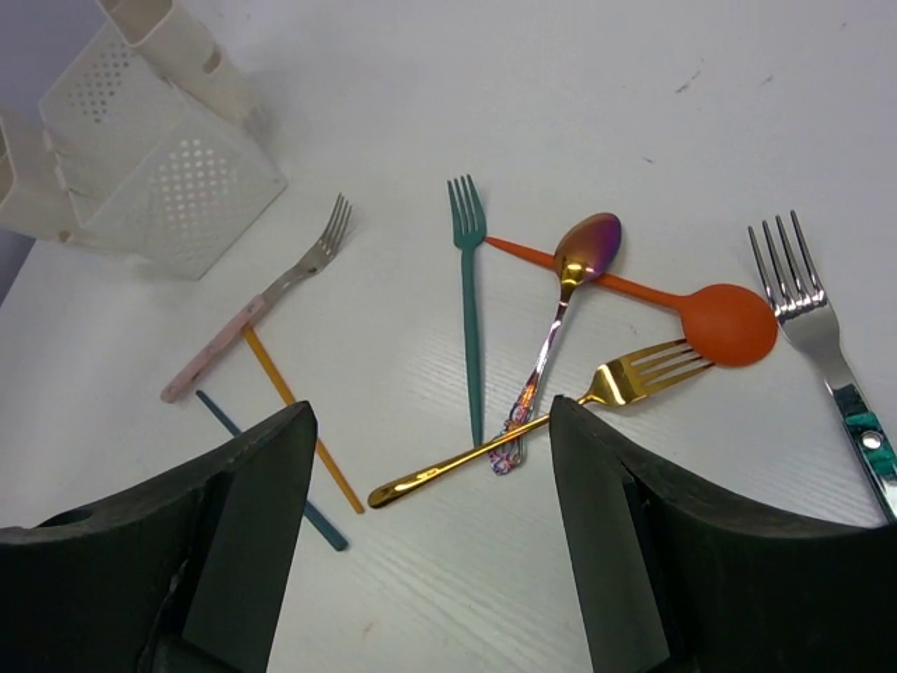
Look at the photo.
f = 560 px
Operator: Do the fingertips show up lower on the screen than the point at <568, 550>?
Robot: no
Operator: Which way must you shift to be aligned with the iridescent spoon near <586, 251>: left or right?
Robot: right
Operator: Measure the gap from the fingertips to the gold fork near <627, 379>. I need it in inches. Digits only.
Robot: 6.3
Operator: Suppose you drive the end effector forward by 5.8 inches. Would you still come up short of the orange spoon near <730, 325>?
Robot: no
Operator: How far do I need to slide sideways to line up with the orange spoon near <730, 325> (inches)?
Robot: right 5.6
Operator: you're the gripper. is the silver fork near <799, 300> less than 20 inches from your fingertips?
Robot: yes
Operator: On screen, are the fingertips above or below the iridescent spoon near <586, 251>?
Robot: below
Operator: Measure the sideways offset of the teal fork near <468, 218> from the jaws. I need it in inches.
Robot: right 0.7
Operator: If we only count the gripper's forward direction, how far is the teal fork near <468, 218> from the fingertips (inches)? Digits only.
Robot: 8.5
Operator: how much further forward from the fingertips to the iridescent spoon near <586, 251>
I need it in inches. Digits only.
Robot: 6.1
